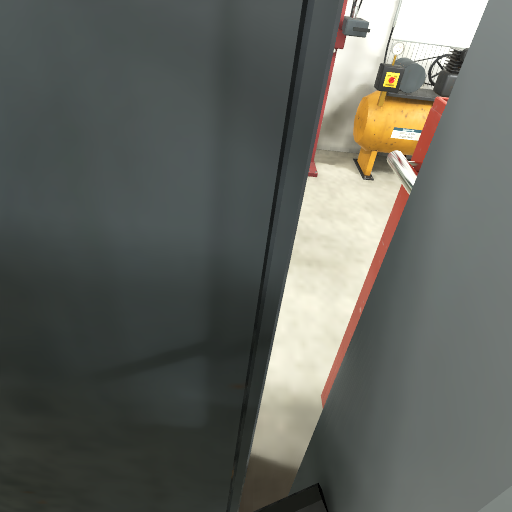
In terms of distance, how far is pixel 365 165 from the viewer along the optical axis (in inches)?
104.99

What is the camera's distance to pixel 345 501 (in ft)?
0.356

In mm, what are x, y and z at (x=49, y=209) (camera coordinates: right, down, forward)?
(-97, -22, 171)

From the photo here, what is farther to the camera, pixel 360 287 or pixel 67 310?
pixel 360 287

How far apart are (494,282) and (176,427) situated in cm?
29.2

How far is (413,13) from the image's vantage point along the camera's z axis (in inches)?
96.05

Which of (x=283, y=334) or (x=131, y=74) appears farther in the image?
(x=283, y=334)

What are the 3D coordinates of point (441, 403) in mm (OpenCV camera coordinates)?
(33, 26, 65)

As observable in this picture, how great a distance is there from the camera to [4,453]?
1.066 ft

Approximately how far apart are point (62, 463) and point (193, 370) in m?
0.198

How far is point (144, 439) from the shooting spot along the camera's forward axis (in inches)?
12.09

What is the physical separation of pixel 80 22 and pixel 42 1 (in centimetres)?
1.2

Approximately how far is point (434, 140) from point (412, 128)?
2646mm

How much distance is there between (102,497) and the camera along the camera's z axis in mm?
385

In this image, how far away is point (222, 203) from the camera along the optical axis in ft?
0.553

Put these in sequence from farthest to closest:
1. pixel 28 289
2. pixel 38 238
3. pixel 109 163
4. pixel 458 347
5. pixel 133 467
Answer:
pixel 133 467
pixel 28 289
pixel 38 238
pixel 109 163
pixel 458 347

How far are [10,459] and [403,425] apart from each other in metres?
0.389

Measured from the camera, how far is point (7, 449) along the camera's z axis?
1.050 feet

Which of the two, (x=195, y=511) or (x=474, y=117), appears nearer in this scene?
(x=474, y=117)

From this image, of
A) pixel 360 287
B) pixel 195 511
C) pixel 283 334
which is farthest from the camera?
pixel 360 287

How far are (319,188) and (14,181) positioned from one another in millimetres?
2387

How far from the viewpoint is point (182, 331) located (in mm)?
223

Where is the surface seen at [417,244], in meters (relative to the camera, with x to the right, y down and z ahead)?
(0.035, -0.002, 0.079)
